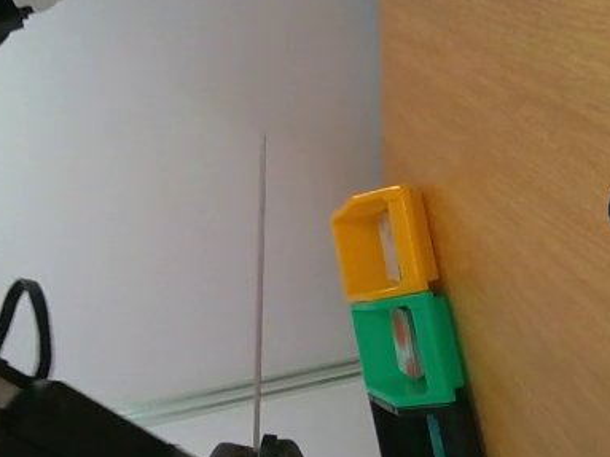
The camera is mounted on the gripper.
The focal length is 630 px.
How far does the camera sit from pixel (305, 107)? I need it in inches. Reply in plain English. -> The camera is separated from pixel (305, 107) by 32.1 inches.
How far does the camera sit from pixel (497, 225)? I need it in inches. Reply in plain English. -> The camera is separated from pixel (497, 225) by 21.9 inches.
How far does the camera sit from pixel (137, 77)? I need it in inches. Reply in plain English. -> The camera is separated from pixel (137, 77) by 29.7 inches.
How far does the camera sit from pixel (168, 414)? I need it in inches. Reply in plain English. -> The camera is separated from pixel (168, 414) by 39.3 inches.
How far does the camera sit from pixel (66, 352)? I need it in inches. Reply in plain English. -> The camera is separated from pixel (66, 352) by 36.3 inches.
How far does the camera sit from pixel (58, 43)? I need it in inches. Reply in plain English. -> The camera is separated from pixel (58, 43) by 28.2 inches.
